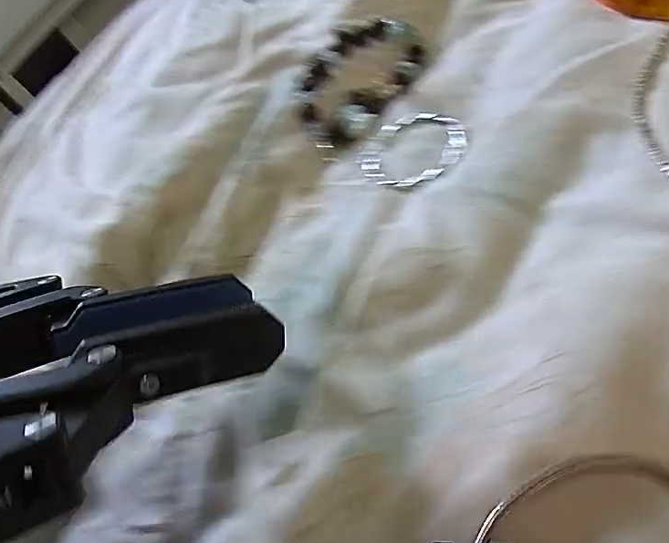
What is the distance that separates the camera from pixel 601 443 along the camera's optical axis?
0.12 meters

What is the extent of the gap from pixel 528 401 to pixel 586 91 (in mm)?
126

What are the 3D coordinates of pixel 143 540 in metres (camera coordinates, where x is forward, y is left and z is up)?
(0.180, 0.074, -0.091)

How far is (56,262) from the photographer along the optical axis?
1.009 feet

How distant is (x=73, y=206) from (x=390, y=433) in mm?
277

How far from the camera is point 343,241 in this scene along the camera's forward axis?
0.21 metres

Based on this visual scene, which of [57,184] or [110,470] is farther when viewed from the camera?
[57,184]

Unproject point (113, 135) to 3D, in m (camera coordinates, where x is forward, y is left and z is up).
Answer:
(0.357, 0.152, 0.098)

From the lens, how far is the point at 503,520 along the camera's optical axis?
118 mm

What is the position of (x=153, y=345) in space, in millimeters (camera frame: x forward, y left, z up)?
(130, 44, -15)

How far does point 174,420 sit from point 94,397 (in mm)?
96

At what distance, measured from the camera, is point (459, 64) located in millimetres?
239

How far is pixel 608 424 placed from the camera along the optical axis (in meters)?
0.12

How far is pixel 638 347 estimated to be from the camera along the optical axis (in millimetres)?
126

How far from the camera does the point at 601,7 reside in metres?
0.22

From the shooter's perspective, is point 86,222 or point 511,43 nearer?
point 511,43

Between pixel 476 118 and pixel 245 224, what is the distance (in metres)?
0.10

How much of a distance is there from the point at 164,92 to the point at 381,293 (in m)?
0.25

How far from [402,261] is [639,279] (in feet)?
0.25

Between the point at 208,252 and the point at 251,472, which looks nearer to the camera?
the point at 251,472

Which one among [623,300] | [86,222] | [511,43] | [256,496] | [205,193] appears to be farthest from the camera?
[86,222]

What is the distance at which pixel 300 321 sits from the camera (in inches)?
7.56

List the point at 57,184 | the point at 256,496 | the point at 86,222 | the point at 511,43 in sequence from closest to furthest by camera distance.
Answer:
the point at 256,496 → the point at 511,43 → the point at 86,222 → the point at 57,184
